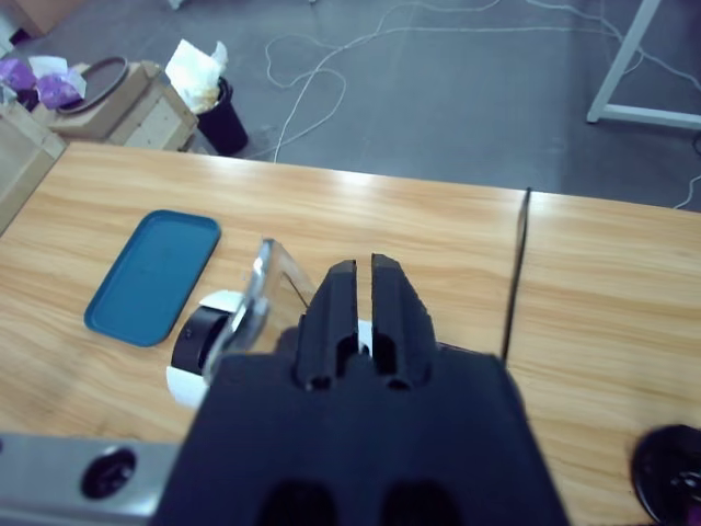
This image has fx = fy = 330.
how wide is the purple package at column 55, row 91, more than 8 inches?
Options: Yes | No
No
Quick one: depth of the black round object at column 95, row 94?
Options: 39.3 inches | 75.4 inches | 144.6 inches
39.3 inches
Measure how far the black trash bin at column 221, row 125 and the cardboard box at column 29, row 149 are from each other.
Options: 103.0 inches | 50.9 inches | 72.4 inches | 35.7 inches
35.7 inches
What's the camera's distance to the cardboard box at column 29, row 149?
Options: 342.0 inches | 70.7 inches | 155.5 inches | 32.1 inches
32.1 inches
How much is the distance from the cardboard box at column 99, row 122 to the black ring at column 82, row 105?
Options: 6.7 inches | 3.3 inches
3.3 inches
